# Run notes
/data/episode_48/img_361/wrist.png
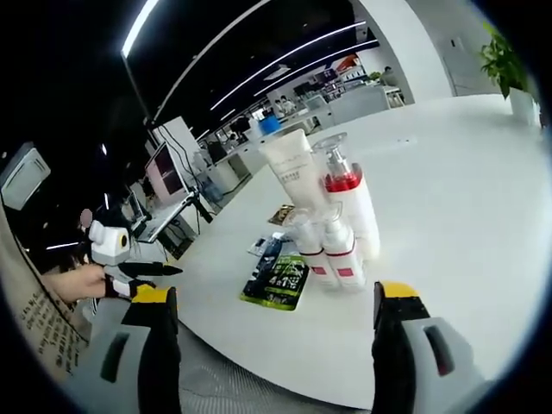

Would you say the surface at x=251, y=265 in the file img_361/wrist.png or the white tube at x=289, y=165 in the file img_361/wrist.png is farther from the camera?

the surface at x=251, y=265 in the file img_361/wrist.png

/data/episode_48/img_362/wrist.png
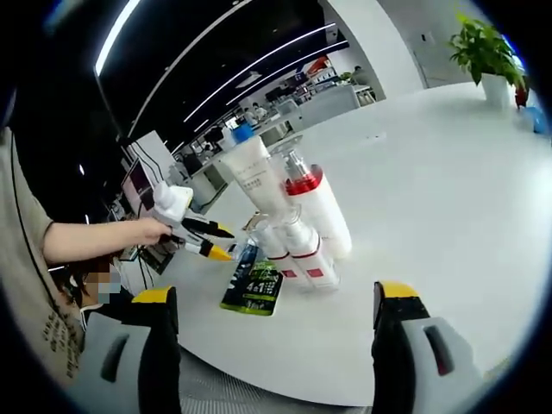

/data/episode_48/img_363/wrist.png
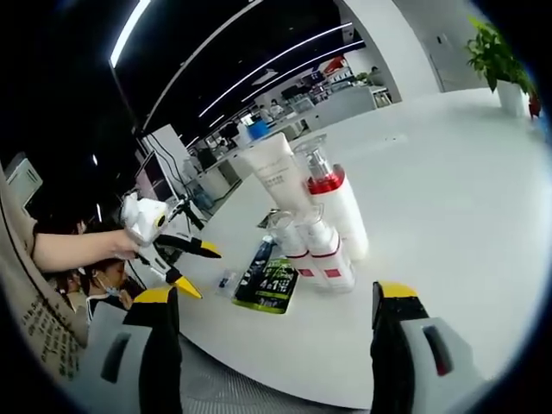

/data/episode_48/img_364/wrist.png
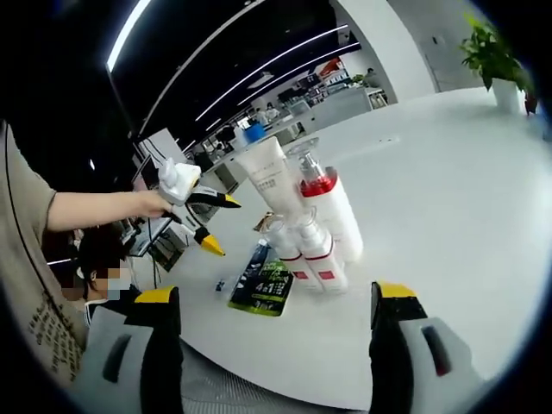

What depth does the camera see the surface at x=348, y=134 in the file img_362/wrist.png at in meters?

0.587 m

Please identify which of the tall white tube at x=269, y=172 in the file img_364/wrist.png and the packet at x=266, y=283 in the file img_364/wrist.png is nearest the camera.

the tall white tube

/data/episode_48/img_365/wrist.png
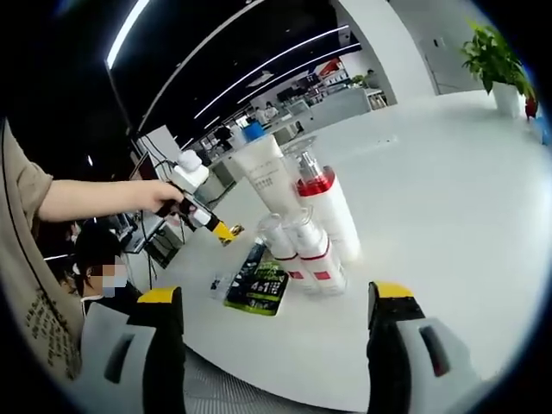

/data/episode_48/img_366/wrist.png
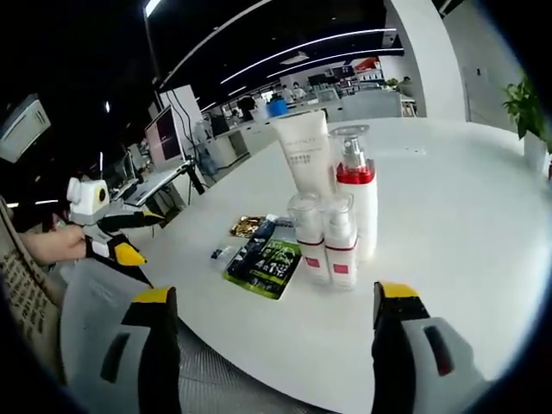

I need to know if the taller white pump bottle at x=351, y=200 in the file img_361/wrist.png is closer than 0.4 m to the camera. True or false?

true

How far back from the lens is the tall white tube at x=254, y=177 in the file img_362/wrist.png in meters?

0.203 m

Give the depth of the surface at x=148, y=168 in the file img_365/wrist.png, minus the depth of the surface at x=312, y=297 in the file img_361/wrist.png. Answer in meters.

0.373 m

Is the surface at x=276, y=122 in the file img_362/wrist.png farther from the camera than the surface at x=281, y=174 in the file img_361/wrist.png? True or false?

true

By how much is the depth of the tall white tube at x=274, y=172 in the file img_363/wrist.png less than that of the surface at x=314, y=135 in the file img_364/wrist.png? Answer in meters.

0.774 m

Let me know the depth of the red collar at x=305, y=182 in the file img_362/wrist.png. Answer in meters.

0.177 m

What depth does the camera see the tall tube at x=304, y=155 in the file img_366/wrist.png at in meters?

0.184 m

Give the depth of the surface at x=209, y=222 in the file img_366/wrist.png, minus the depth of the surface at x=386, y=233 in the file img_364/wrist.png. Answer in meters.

0.226 m

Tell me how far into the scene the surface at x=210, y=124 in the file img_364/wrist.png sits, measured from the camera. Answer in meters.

4.426 m

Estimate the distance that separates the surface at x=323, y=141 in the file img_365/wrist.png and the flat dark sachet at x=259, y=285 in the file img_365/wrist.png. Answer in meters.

0.692 m

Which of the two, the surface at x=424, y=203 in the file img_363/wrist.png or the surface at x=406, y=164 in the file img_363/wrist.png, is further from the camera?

the surface at x=406, y=164 in the file img_363/wrist.png

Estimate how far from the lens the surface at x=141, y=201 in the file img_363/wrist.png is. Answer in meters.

0.240 m

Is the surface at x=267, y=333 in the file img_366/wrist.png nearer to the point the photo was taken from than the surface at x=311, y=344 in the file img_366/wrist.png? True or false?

false

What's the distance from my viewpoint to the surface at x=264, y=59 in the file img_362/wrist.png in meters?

3.280 m

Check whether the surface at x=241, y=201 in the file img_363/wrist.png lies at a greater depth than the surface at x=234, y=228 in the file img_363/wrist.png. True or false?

true

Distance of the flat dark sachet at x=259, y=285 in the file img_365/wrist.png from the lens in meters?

0.267 m

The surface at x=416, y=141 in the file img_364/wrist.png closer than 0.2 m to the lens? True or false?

false

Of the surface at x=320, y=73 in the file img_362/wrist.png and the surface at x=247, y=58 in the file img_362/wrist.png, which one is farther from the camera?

the surface at x=320, y=73 in the file img_362/wrist.png

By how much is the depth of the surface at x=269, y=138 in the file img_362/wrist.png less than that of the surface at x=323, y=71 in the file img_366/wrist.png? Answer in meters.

0.508 m

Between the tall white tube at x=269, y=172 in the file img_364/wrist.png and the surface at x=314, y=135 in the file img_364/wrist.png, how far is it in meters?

0.889 m

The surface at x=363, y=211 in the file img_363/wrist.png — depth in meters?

0.287 m

